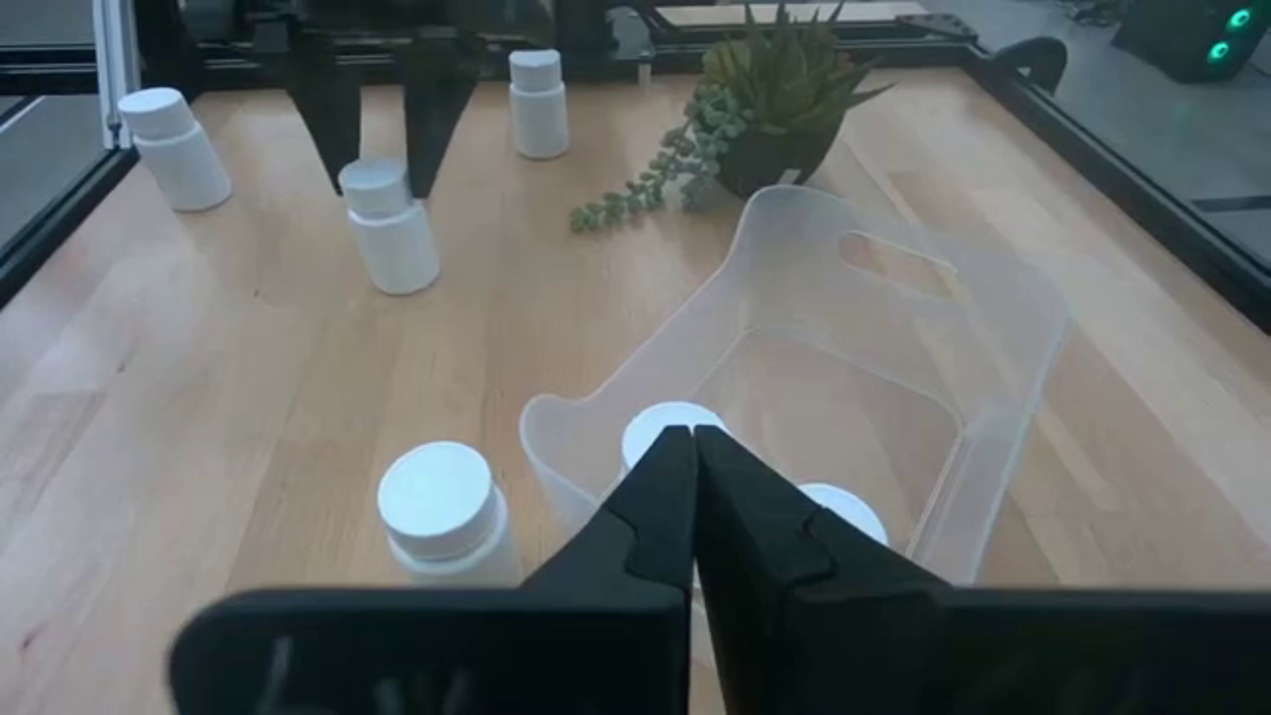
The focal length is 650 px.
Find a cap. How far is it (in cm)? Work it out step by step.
Pixel: (439, 493)
Edge pixels: (381, 519), (491, 483)
Size in the image = sqrt((491 - 381)**2 + (519 - 483)**2) = 116 px
True size ~ 3.4 cm
Distance = focal length * true size / size in the image = 650 * 3.4 / 116 = 19.1 cm
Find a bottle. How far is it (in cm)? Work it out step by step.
Pixel: (386, 211)
Edge pixels: (366, 159), (414, 291)
Size in the image = sqrt((414 - 366)**2 + (291 - 159)**2) = 140 px
True size ~ 7.6 cm
Distance = focal length * true size / size in the image = 650 * 7.6 / 140 = 35.3 cm
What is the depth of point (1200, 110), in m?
2.631
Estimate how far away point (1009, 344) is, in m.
0.351
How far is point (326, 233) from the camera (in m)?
0.422
